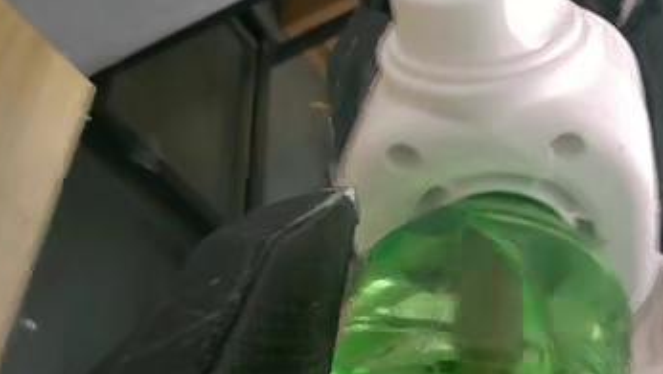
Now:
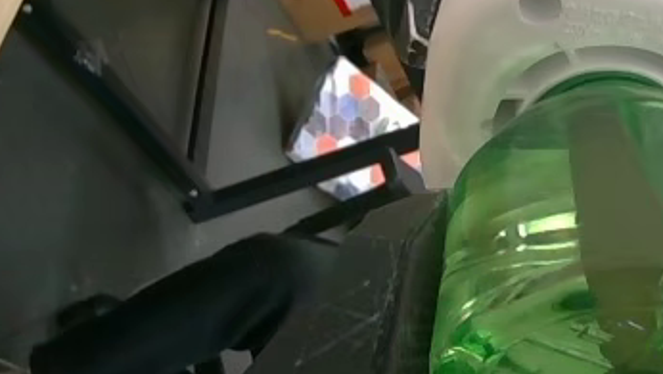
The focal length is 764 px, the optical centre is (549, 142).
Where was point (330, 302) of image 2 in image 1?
on the gripper
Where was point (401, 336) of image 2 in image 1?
on the gripper
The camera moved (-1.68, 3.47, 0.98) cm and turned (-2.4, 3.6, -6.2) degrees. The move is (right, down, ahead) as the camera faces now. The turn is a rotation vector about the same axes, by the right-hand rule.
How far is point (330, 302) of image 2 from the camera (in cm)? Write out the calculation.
Match in image 1: it moves with the camera, so can't triangulate
Depth ≈ 7.1 cm
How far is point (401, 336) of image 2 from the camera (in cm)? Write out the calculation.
Match in image 1: it moves with the camera, so can't triangulate
Depth ≈ 6.8 cm
